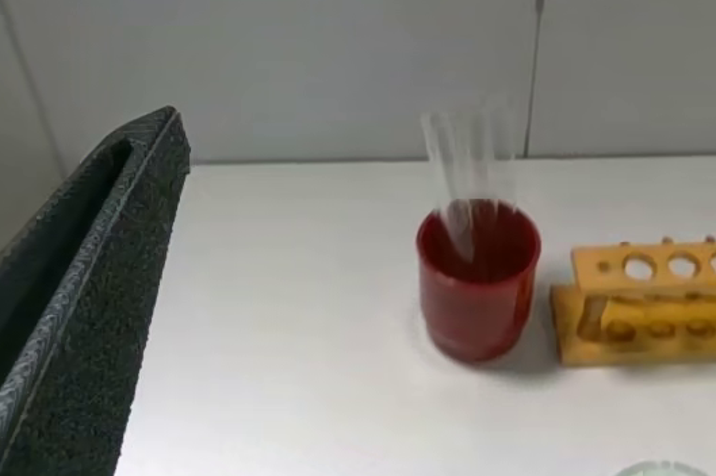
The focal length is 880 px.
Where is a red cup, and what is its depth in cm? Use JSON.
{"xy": [478, 290], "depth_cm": 54.7}
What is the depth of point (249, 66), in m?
0.700
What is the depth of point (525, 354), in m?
0.621
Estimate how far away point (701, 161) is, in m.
0.770
